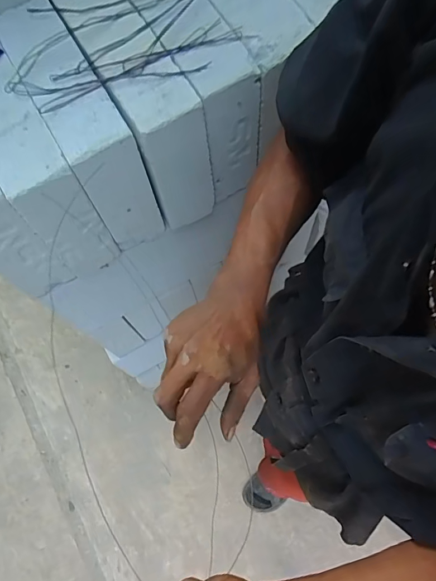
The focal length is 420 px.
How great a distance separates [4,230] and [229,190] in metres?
0.32

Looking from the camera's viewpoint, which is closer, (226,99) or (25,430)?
(226,99)

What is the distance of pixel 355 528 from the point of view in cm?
45.3

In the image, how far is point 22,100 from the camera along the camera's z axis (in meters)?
0.50

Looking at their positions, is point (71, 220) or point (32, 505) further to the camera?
point (32, 505)

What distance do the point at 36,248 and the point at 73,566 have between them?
1.13 m

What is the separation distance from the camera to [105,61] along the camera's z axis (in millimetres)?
507

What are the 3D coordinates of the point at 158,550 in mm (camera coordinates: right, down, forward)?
(-184, 806, 1155)

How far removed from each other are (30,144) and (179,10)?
22.2 centimetres

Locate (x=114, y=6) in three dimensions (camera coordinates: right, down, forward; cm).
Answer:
(-12.1, -31.5, 53.6)

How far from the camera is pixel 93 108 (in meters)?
0.49

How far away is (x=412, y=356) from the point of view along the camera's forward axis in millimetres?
214

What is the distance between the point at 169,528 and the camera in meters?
1.18

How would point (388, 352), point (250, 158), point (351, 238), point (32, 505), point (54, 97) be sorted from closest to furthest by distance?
point (388, 352) < point (351, 238) < point (54, 97) < point (250, 158) < point (32, 505)

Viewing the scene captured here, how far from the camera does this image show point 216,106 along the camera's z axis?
50.0cm

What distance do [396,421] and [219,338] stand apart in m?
0.14

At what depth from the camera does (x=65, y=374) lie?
141.5 cm

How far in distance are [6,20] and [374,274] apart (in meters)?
0.53

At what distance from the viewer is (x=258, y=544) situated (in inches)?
46.03

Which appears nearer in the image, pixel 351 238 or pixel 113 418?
pixel 351 238

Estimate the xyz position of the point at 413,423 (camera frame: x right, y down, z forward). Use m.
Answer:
(0.121, 0.086, 0.248)

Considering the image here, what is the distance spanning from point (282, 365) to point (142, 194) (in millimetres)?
280

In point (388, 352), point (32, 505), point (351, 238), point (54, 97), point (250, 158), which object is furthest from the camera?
point (32, 505)
